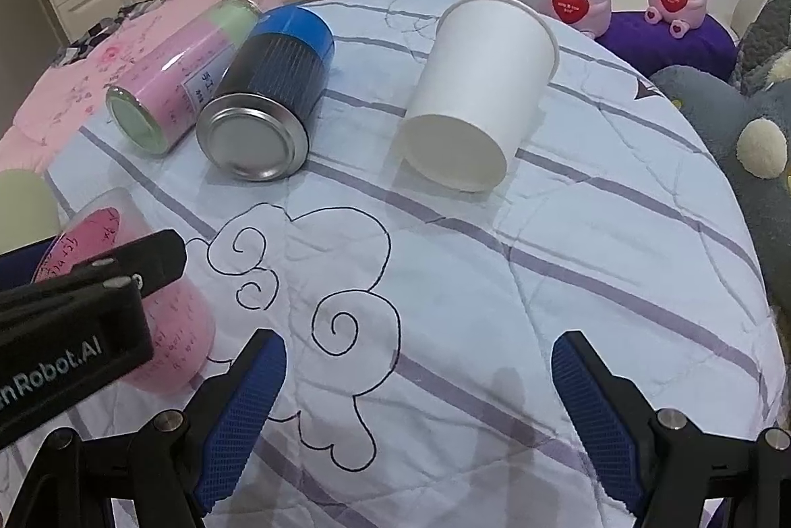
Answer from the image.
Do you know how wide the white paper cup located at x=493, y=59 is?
57 millimetres.

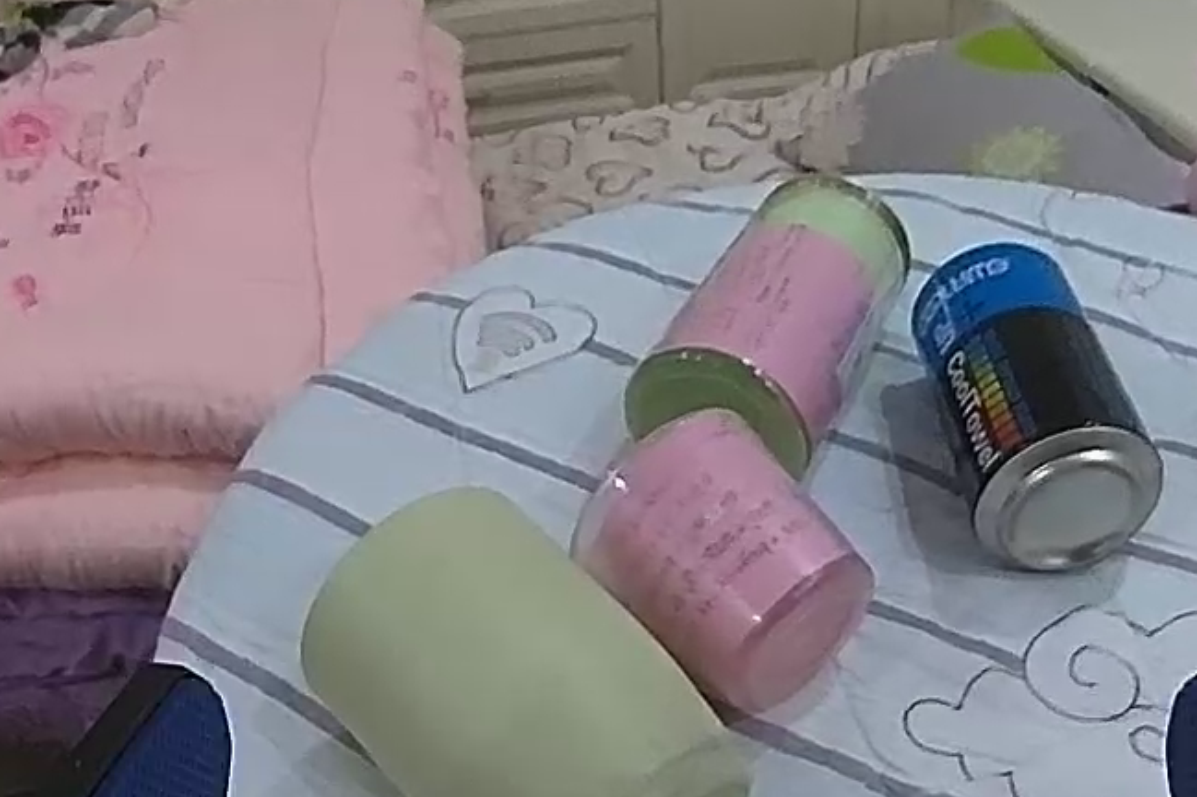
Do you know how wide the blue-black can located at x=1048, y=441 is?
59 millimetres.

